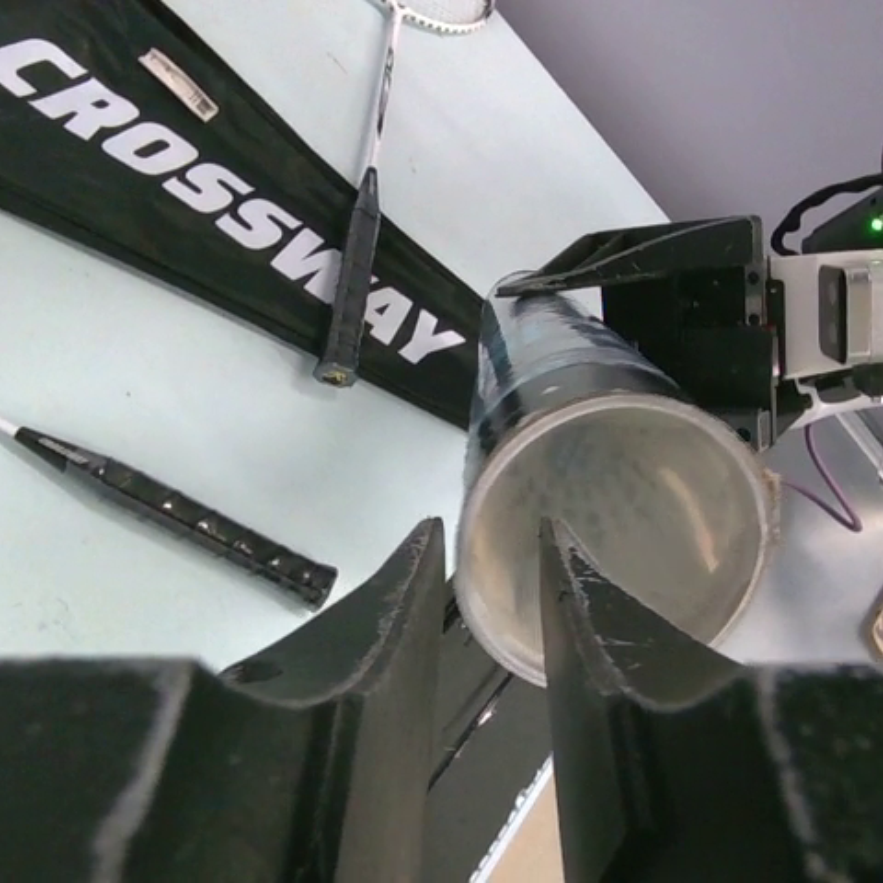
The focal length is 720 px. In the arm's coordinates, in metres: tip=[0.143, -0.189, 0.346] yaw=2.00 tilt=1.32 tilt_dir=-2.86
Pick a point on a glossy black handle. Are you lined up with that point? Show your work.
Glossy black handle: at (339, 357)
Going straight down, the gripper lands at: (464, 545)
Gap right in the image ~ 0.050 m, after correcting for the viewing angle (in raw pixels, the point is left of the landing spot)
Gap up in the image ~ 0.210 m
Image right, in the arm's axes = (cos(yaw), sin(yaw)) = (cos(2.00), sin(2.00)) = (-0.416, 0.909)
Image up, in the arm's axes = (-sin(yaw), cos(yaw)) = (-0.909, -0.416)
Move = gap right * image right + gap up * image up = 0.050 * (-0.416, 0.909) + 0.210 * (-0.909, -0.416) = (-0.212, -0.042) m
New position = tip + move = (0.143, -0.189) + (-0.212, -0.042) = (-0.069, -0.231) m
Length of the move = sqrt((-0.212)**2 + (-0.042)**2) = 0.216 m
Lined up (within 0.02 m)? 0.216 >= 0.02, so no
